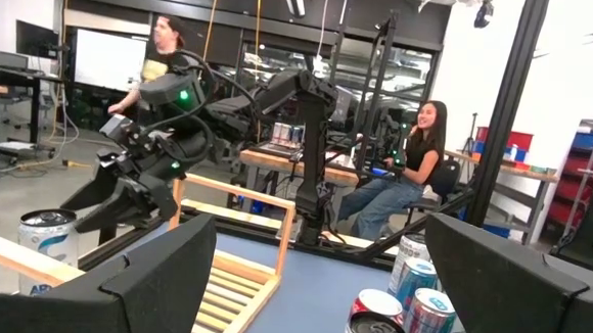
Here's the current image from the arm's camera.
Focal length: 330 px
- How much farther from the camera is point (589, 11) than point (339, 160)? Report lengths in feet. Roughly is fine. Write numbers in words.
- Four feet
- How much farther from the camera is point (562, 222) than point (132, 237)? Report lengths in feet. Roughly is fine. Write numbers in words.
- Nine feet
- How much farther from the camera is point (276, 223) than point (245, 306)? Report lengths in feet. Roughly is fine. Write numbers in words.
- One foot
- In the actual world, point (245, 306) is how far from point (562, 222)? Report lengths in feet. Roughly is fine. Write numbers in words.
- Fourteen feet
